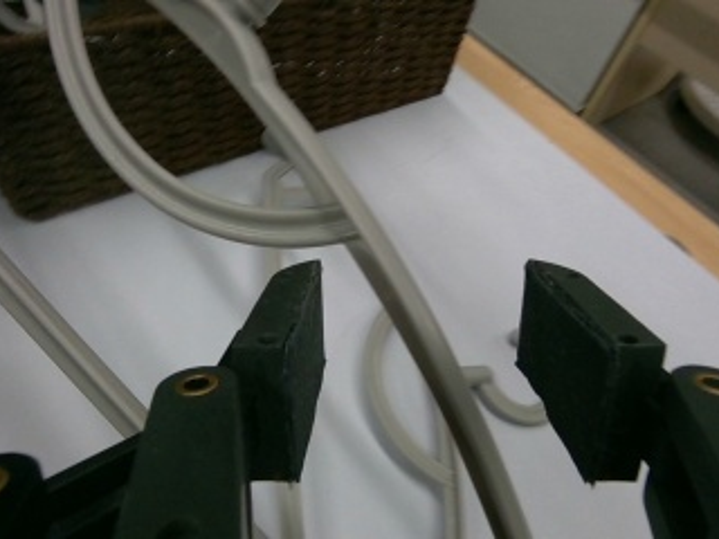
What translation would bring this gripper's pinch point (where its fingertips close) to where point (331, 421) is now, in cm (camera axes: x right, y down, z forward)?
(-2.9, 7.9, 16.3)

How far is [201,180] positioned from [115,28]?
0.121 meters

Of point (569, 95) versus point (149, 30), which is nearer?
point (149, 30)

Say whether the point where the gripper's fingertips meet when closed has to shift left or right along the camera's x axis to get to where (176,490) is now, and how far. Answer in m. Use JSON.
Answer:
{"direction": "left", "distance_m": 0.033}

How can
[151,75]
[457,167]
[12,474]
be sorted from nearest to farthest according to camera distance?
1. [12,474]
2. [151,75]
3. [457,167]

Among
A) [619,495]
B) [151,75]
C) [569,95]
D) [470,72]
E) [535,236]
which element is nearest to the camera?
[619,495]

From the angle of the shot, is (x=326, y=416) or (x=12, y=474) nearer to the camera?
(x=12, y=474)

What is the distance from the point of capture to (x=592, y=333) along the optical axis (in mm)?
73

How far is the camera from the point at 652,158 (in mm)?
1532

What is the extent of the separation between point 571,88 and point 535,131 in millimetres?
1184

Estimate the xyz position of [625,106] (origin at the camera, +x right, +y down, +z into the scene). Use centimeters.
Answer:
(92.7, -56.7, 165.1)

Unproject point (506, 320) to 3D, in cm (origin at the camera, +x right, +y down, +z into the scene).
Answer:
(10.2, 3.5, 33.3)

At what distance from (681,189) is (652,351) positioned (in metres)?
1.708

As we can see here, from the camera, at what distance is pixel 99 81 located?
0.916 ft

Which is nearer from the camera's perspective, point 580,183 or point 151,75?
point 151,75

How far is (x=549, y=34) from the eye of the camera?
56.73 inches

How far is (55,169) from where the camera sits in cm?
30.2

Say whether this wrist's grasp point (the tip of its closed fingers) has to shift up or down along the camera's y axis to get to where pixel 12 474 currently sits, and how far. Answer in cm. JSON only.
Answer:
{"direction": "down", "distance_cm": 1.7}

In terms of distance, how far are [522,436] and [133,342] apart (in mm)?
233

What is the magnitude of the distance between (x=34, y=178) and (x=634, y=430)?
1.105ft

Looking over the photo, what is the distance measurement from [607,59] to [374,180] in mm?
1292

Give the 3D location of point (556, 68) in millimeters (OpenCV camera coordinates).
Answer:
(609, -622, 1477)

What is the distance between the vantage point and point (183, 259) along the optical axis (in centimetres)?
32.3

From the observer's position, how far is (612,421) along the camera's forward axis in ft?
0.229

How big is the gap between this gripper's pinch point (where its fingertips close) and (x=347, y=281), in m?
0.221

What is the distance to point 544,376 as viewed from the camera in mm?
90

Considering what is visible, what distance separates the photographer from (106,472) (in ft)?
0.212
